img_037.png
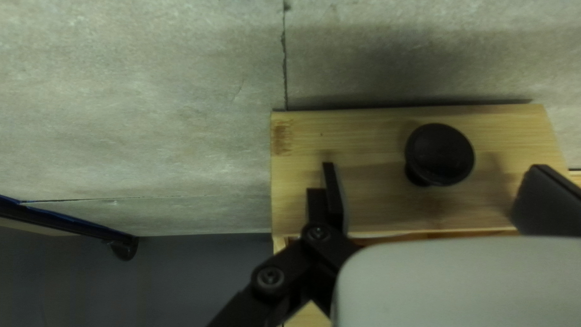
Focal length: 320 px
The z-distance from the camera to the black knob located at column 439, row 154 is 16 cm.
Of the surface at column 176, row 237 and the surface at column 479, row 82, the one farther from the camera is the surface at column 176, row 237.
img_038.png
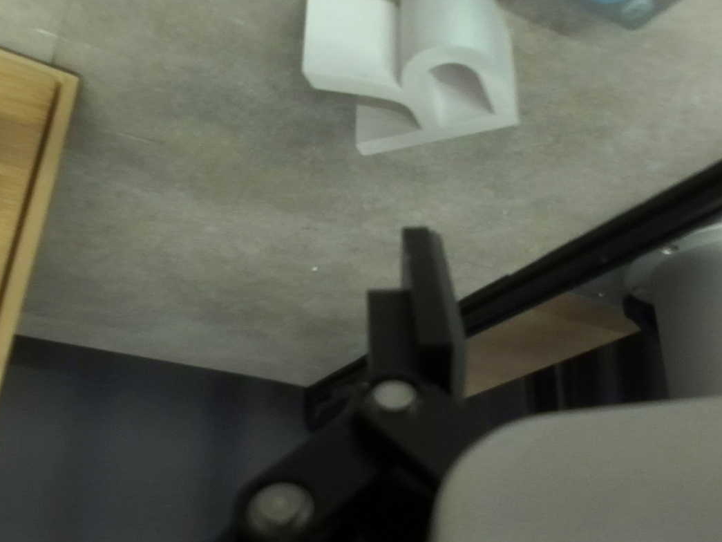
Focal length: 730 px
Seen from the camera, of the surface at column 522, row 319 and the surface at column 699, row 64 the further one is the surface at column 522, row 319.
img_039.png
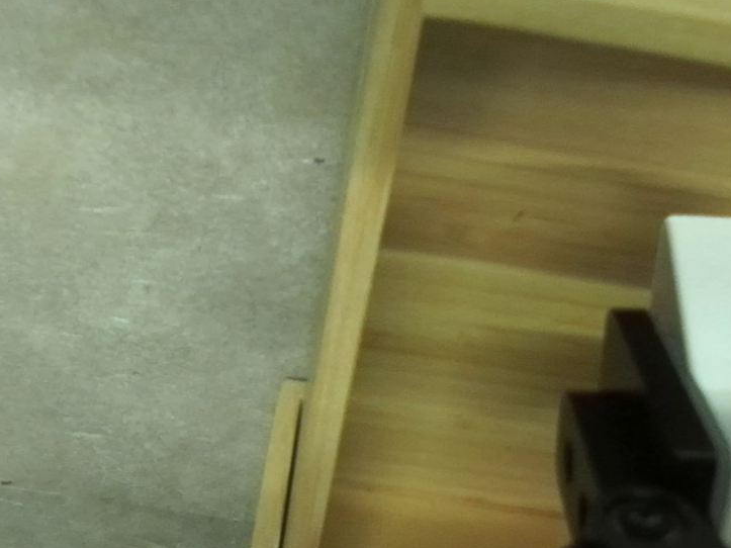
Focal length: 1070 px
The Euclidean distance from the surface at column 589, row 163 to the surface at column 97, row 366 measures 15 cm.
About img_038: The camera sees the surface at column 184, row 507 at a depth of 75 cm.
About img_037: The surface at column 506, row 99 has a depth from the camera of 19 cm.
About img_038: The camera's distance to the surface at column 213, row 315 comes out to 57 cm.
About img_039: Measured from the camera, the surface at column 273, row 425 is 30 cm away.
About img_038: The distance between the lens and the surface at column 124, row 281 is 52 cm.
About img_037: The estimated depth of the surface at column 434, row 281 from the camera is 7 cm.
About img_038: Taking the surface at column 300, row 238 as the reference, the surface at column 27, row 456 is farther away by 25 cm.
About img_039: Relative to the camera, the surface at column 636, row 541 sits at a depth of 11 cm.
